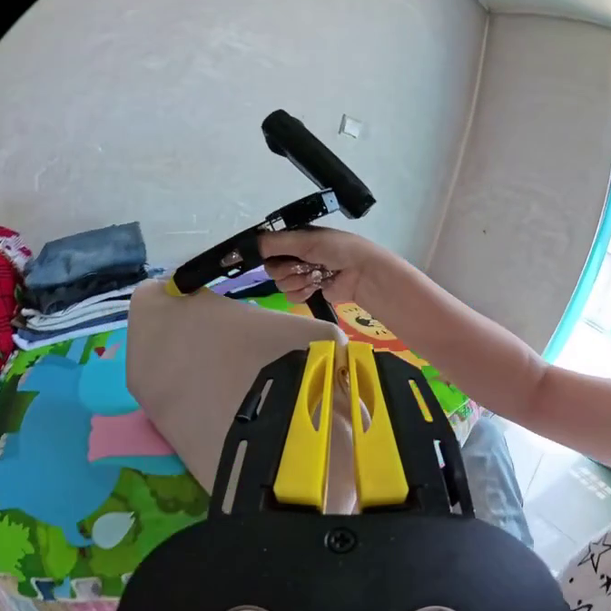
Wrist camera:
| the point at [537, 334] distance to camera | 4 feet. |
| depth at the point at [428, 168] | 5 feet. |
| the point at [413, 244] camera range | 6 feet. |
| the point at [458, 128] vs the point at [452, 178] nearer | The point at [458, 128]. |
